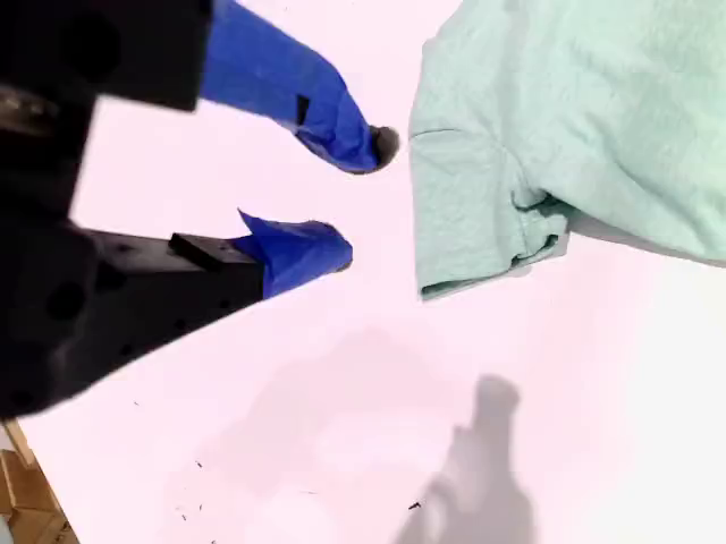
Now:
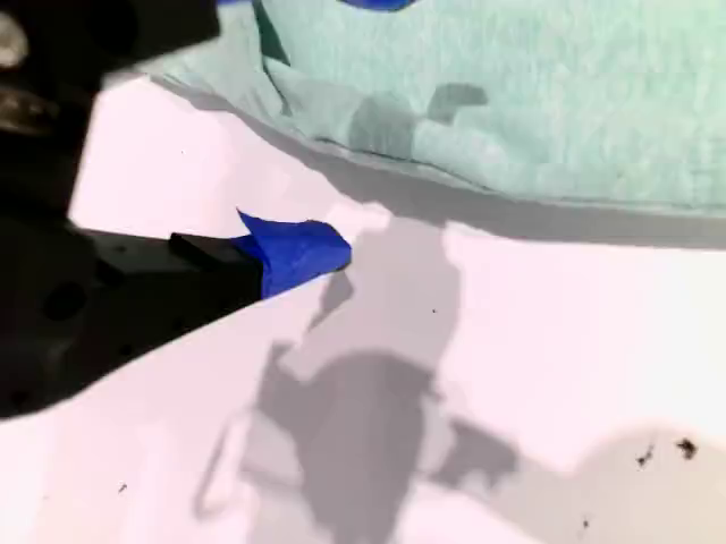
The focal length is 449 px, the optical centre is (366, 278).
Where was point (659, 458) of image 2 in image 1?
out of view
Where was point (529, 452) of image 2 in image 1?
out of view
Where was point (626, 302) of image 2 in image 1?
out of view
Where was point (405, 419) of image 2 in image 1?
out of view
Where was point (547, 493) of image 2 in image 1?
out of view
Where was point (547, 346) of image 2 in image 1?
out of view
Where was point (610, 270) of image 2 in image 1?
out of view
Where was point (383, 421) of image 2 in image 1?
out of view
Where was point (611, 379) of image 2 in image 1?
out of view
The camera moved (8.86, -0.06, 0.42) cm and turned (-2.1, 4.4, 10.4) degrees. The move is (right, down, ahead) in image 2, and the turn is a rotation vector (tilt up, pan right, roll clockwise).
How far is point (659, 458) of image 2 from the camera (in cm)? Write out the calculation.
Same point in image 1: out of view, so can't triangulate
Estimated depth: about 7.3 cm
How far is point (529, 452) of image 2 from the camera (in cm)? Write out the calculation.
Same point in image 1: out of view, so can't triangulate
Estimated depth: about 8.4 cm
